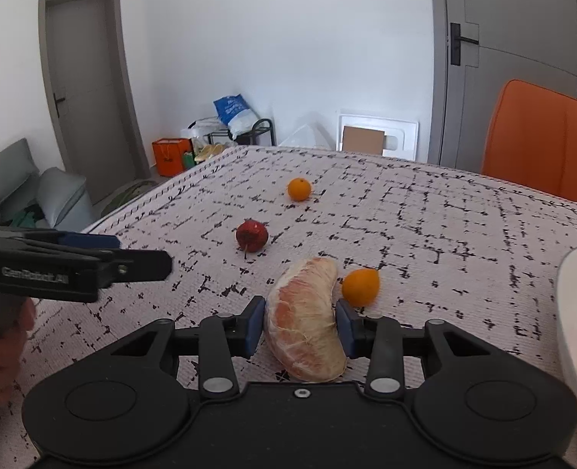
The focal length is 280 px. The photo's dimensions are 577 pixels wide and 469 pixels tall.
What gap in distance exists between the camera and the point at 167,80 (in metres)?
2.004

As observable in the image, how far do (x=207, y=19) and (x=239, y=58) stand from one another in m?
0.439

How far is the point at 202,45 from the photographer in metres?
1.695

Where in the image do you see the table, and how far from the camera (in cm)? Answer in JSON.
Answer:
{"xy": [447, 219], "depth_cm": 24.3}

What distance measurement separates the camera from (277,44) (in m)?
1.485

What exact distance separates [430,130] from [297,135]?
2.468 ft

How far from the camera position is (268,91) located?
1.705m

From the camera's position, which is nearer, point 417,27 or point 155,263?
point 155,263

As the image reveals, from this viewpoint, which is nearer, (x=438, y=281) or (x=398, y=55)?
(x=438, y=281)

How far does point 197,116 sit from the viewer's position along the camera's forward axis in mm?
2081

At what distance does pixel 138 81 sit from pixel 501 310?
2.827m

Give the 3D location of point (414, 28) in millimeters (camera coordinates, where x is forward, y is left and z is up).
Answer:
(1073, -633, 1061)

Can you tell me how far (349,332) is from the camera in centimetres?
9.4

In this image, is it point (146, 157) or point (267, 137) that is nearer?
point (267, 137)

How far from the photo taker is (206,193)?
0.345 meters

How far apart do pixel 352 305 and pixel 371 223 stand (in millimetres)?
98

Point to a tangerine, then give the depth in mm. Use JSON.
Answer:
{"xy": [360, 286], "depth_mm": 172}

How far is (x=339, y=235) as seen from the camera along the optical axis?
0.776 feet

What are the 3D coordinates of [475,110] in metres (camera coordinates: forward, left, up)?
(1.135, -0.956, 0.646)

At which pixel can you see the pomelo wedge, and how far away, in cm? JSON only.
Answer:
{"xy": [306, 319], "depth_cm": 11.3}
